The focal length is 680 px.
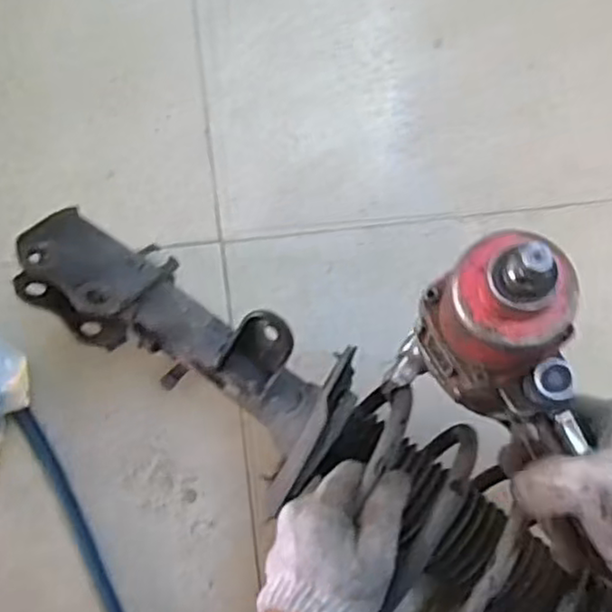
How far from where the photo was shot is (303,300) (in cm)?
66.2

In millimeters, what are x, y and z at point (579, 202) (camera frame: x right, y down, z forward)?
(277, -101, 715)

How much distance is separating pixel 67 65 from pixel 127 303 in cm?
36.9

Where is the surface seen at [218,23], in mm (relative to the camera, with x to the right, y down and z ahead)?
(-99, -308, 774)

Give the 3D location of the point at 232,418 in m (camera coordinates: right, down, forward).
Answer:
(-0.068, 0.106, 0.617)

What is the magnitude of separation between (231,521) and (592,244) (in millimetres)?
447

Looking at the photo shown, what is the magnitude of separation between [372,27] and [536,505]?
1.957 ft

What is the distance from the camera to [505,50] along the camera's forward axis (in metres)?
0.781

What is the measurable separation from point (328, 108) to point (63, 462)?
45.1 centimetres

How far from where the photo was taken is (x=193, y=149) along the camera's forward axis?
2.382 ft

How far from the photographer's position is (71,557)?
22.62 inches

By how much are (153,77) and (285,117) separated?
153 millimetres

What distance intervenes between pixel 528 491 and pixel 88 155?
557 millimetres

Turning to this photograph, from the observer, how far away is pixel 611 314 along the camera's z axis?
678 millimetres

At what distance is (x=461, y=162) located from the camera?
731mm

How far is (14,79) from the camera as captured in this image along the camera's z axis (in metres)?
0.757

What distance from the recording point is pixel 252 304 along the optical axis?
2.174ft

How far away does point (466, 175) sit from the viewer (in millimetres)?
726
